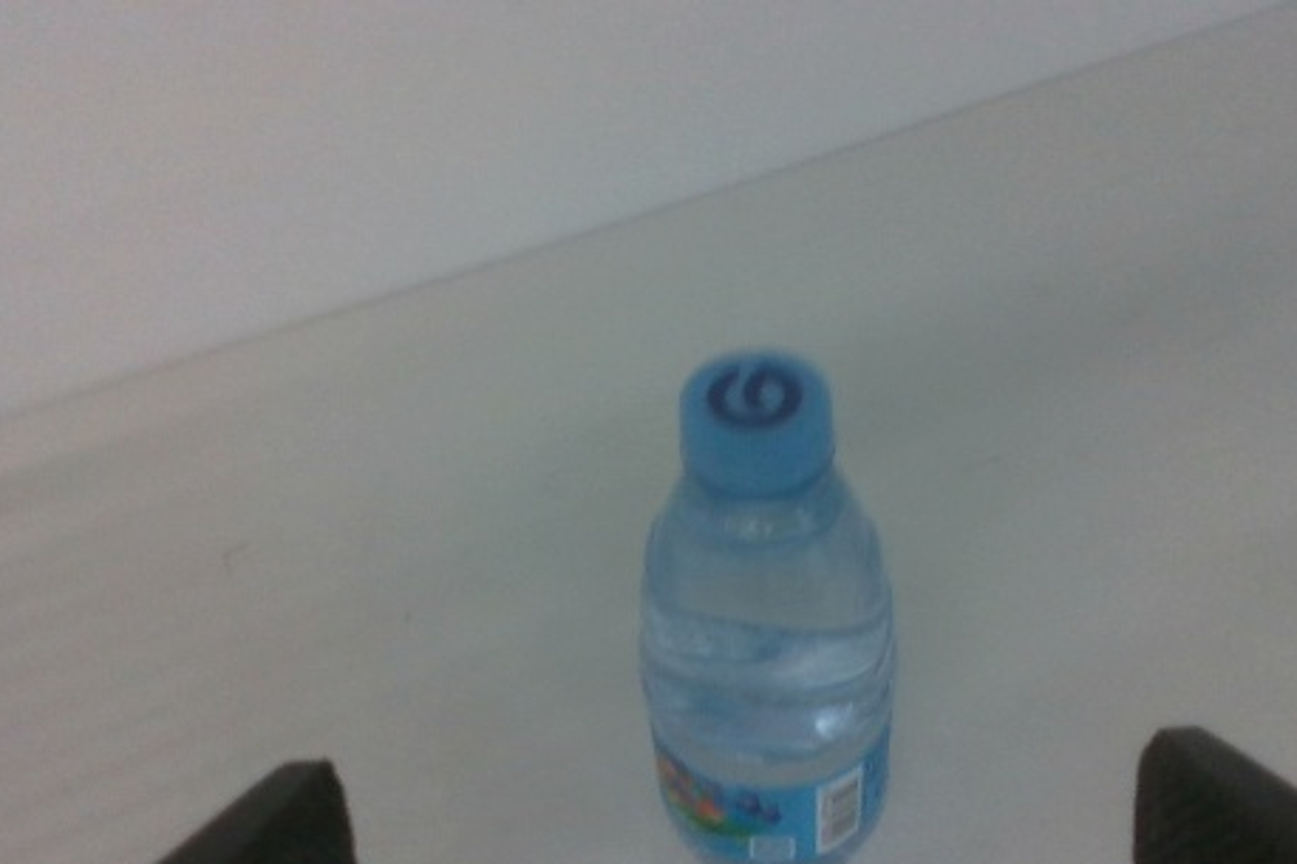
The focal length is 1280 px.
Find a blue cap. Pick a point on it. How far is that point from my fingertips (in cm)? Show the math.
Where the fingertips would meet: at (757, 844), depth: about 11.9 cm
Blue cap: at (754, 395), depth: about 28.2 cm
Ahead = object depth - fingertip depth = 28.2 - 11.9 = 16.3 cm
Right of the fingertips: about 0.5 cm
Down from the fingertips: about -5.7 cm
Straight-line distance = sqrt(ahead^2 + right^2 + down^2) = sqrt(16.3^2 + 0.5^2 + (-5.7)^2) = 17.3 cm
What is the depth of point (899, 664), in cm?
43.2
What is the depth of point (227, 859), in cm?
9.5
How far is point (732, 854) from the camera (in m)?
0.367
